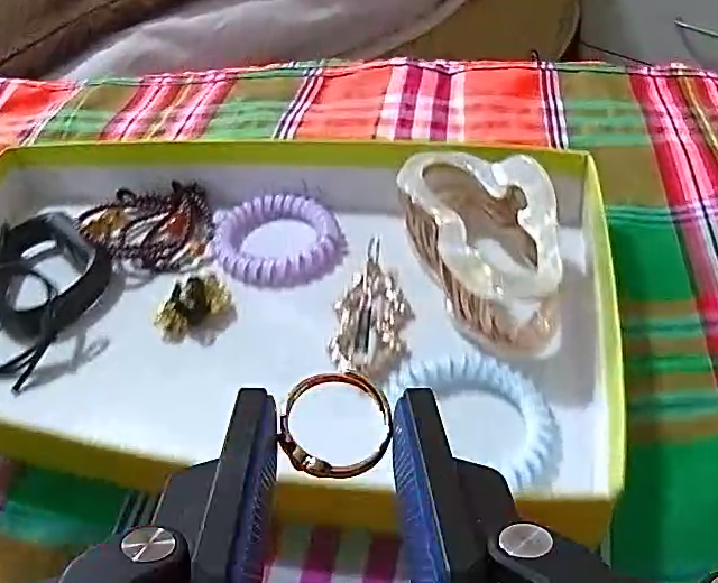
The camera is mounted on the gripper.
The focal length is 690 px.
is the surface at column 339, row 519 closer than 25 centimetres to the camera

Yes.

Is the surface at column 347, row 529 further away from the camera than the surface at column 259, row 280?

No.

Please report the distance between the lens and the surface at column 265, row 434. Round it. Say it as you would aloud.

Eleven centimetres.

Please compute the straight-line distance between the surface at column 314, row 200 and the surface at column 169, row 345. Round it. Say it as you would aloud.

Nine centimetres.

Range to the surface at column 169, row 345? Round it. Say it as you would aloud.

Twenty-five centimetres.

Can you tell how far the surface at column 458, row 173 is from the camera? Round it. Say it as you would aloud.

Twenty-six centimetres.

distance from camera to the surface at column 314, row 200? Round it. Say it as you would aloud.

Twenty-nine centimetres.

